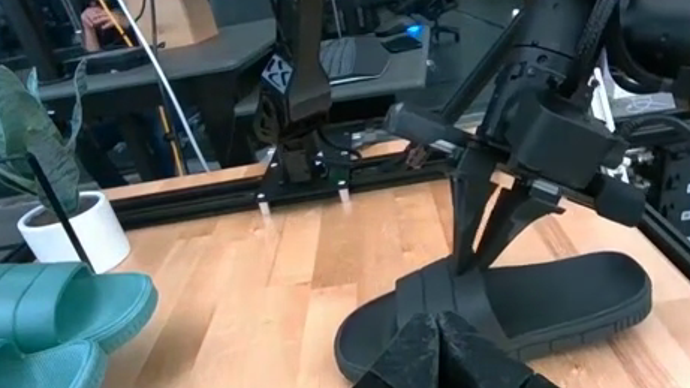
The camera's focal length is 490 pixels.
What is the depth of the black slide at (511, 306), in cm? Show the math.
Physical size ≈ 23.5 cm
Opposite edges: (341, 326), (650, 291)
Size in pixels = √((650 − 341)² + (326 − 291)²) = 311 px
Distance from the camera = focal length × physical size / size in pixels = 490 × 23.5 / 311 = 37.0 cm
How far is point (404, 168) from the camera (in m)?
0.659
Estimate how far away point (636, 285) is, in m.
0.365
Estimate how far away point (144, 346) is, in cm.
45.0
